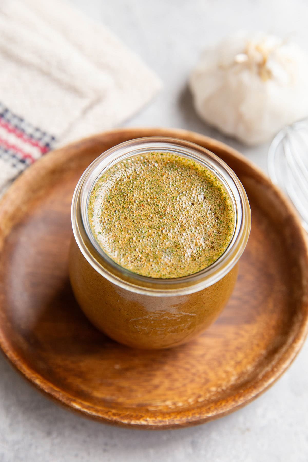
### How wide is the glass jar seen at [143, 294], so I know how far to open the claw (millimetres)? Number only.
67

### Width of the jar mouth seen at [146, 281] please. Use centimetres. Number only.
7.0

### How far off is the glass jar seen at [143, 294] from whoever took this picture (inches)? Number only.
10.3

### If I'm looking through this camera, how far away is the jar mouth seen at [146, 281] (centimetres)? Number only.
25.7

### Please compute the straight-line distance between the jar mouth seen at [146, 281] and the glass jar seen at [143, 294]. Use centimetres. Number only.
0.8

